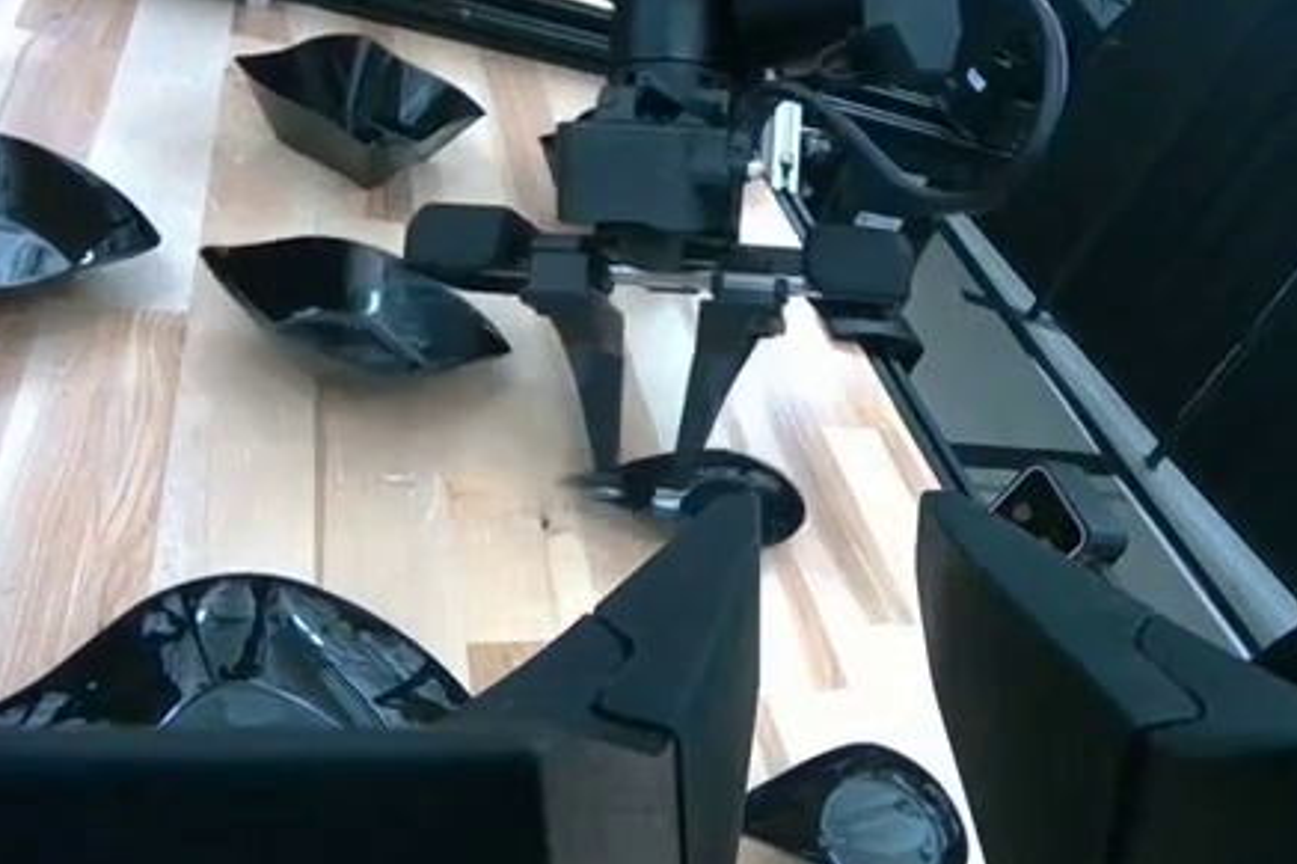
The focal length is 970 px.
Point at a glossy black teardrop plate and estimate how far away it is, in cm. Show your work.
Pixel: (330, 292)
Edges: (204, 256), (503, 355)
Apparent size = √((503 − 204)² + (355 − 256)²) = 315 px
Actual size ≈ 11.2 cm
Distance = focal length × actual size / apparent size = 970 × 11.2 / 315 = 34.5 cm
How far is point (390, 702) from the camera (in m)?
0.24
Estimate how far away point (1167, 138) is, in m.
2.27
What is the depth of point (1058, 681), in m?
0.07
